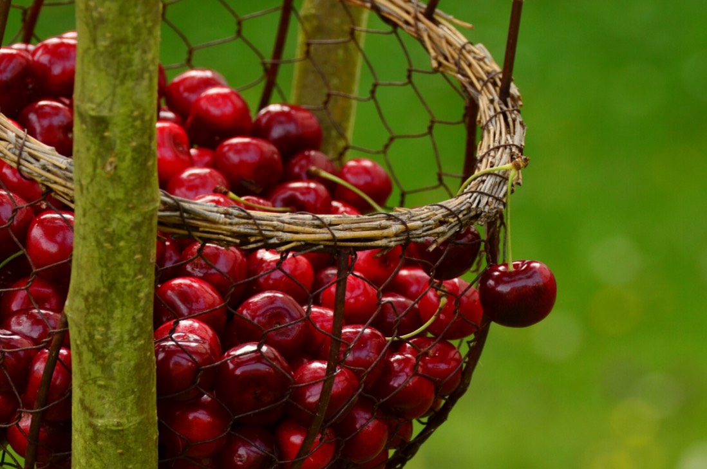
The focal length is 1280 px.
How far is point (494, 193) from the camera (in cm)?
39.3
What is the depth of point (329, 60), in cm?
57.3
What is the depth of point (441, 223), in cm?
38.0
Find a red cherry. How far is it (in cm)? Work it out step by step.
Position in the image: (253, 383)
Edge pixels: (245, 343), (261, 424)
Span in pixels = sqrt((261 - 245)^2 + (424 - 343)^2) = 83 px
Actual span: about 2.4 cm
Distance from the camera = focal length * actual span / span in pixels = 1280 * 2.4 / 83 = 37.0 cm
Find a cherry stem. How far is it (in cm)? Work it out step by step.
Position in the image: (345, 184)
Edge pixels: (310, 166), (384, 210)
Span in pixels = sqrt((384 - 310)^2 + (210 - 166)^2) = 86 px
Actual span: about 3.4 cm
Distance from the camera = focal length * actual span / span in pixels = 1280 * 3.4 / 86 = 50.6 cm
